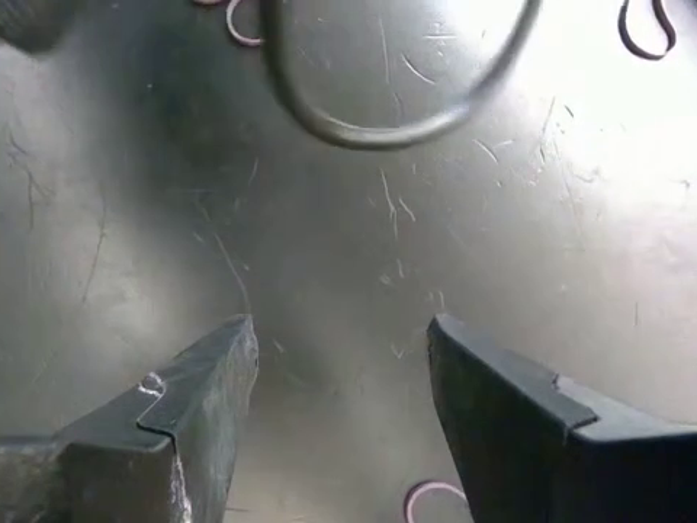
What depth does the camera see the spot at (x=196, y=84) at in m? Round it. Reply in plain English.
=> Roughly 0.25 meters from the viewpoint.
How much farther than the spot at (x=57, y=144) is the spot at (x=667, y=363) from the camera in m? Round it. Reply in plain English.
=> The spot at (x=667, y=363) is farther by 0.06 meters.
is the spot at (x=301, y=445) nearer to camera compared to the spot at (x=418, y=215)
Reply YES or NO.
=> YES
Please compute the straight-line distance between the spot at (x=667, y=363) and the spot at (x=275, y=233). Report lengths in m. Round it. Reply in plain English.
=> Approximately 0.24 meters.
